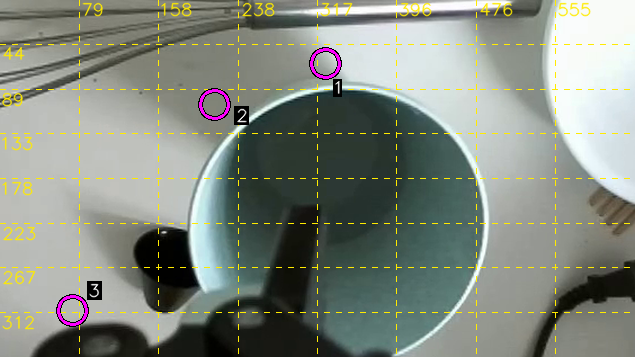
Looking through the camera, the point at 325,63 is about 36 cm away.
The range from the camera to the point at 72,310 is 39 cm.
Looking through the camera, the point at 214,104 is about 36 cm away.
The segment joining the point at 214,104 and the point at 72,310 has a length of 11 cm.
